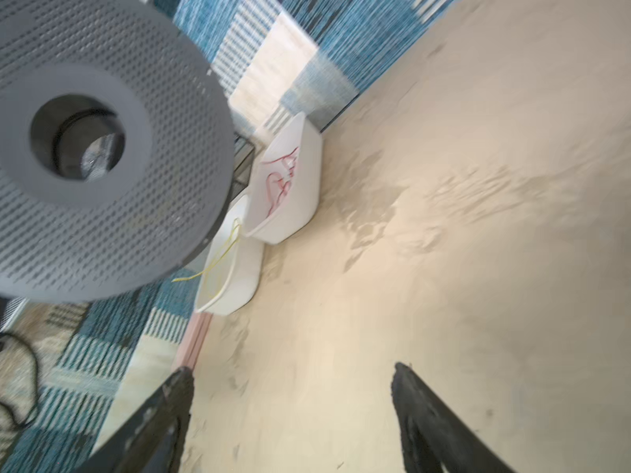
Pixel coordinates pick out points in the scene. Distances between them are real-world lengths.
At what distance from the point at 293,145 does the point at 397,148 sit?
26.9 centimetres

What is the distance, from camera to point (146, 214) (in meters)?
0.152

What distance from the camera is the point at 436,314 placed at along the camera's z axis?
23.2 cm

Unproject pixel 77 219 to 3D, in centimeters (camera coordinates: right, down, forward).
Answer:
(-13.4, -0.9, 13.8)

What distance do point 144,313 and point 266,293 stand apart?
471mm

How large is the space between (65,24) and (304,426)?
1.159ft

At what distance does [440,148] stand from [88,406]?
0.840m

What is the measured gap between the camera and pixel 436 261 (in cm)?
25.1

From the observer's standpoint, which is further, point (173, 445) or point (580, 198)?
point (580, 198)

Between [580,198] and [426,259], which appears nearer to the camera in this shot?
[580,198]

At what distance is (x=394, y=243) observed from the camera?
11.68 inches

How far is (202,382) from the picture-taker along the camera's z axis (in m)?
0.508

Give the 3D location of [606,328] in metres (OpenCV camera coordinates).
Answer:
(0.158, 0.047, 0.161)

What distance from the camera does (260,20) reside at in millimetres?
459

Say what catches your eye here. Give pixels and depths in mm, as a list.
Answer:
- white tub (241, 282): 459 mm

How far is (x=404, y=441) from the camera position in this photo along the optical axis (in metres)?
0.089

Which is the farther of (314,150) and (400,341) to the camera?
(314,150)

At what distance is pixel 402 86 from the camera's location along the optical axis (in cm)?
41.3
